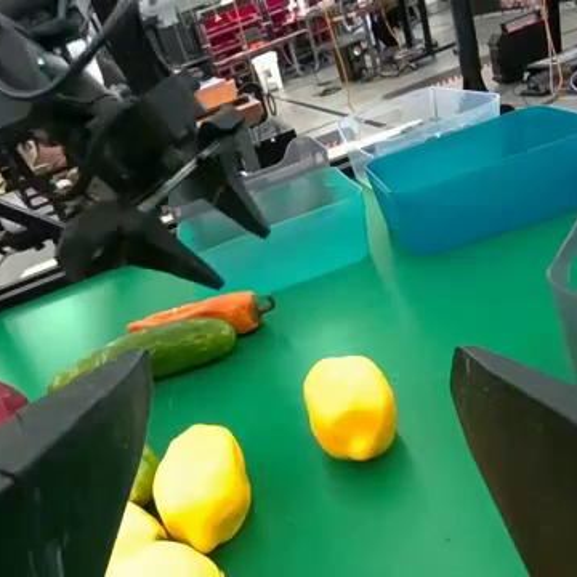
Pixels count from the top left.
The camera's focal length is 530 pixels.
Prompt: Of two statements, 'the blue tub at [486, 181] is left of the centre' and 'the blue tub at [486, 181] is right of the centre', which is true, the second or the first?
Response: the second

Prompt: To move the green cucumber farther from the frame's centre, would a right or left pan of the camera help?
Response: right

